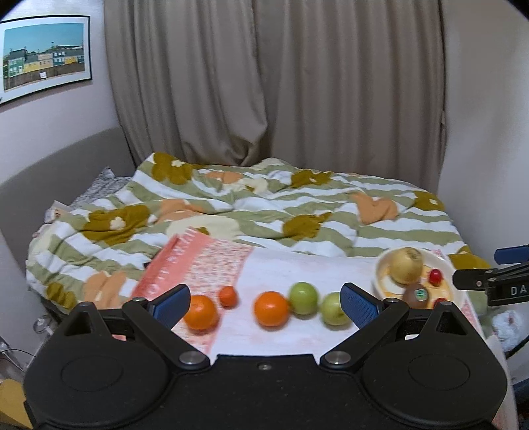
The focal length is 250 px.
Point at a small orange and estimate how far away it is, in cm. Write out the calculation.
Pixel: (270, 306)
Opposite edges: (253, 309), (289, 309)
Size in pixels = 289 - 253 = 36 px
Actual size ≈ 5.5 cm
Depth = focal length * actual size / size in pixels = 250 * 5.5 / 36 = 38.2 cm
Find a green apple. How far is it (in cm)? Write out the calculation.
Pixel: (304, 294)
Opposite edges: (303, 281), (303, 315)
Size in pixels = 315 - 281 = 34 px
Actual size ≈ 5.4 cm
Depth = focal length * actual size / size in pixels = 250 * 5.4 / 34 = 39.7 cm
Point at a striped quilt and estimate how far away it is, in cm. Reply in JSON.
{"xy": [94, 254], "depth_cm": 82.8}
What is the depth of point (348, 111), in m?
1.274
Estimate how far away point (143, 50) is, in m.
1.154
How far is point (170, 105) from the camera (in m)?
1.371
